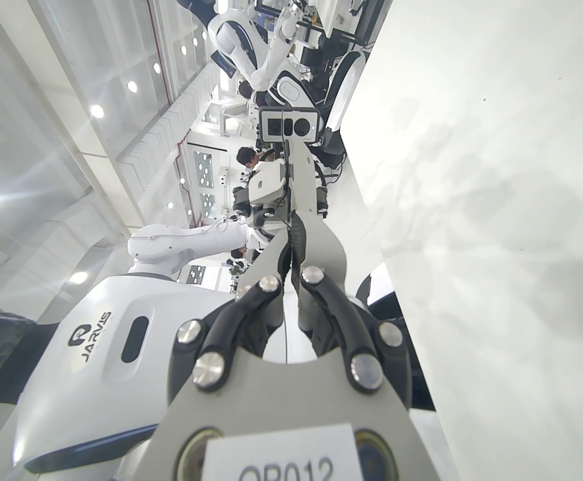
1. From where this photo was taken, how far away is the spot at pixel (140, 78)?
Approximately 403.8 centimeters.
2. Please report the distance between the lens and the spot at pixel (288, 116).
Approximately 22.2 centimeters.
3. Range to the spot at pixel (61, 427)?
Approximately 28.1 centimeters.
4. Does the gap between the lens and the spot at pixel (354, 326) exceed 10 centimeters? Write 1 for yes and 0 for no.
0
